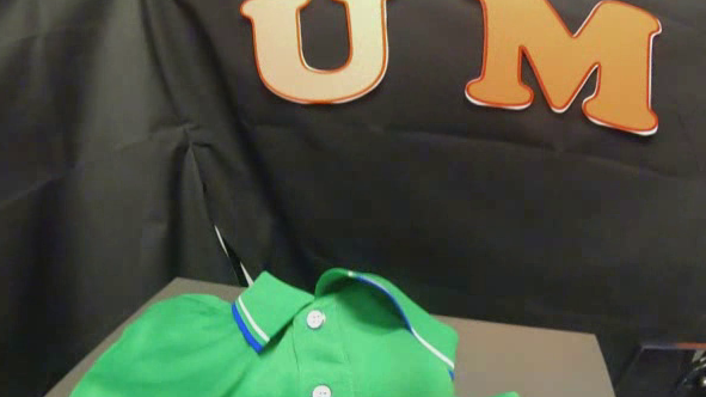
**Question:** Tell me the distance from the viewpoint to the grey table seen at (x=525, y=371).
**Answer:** Approx. 23.5 cm.

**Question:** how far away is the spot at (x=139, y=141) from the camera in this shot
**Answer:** Approx. 78.3 cm.

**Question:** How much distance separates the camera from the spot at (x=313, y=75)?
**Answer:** Approx. 82.4 cm.

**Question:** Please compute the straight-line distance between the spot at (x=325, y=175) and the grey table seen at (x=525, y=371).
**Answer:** Approx. 73.4 cm.

